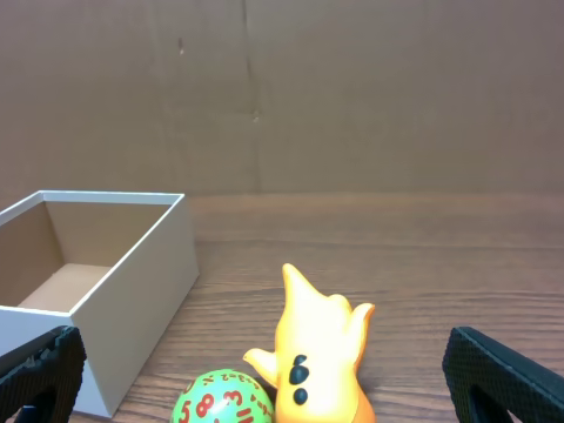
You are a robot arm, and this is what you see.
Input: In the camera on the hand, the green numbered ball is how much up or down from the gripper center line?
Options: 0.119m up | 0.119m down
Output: 0.119m down
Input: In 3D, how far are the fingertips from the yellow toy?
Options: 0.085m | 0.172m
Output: 0.172m
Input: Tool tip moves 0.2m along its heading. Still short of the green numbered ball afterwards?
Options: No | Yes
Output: No
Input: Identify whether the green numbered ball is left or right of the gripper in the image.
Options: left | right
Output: left
